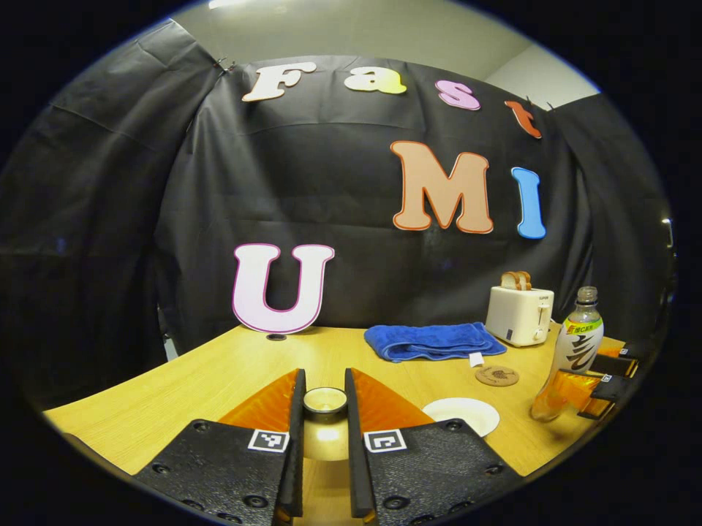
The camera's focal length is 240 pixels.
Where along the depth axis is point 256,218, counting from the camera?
663mm.

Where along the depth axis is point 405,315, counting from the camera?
687mm.

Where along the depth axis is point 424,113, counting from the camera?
628mm.

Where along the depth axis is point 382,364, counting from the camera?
421mm.

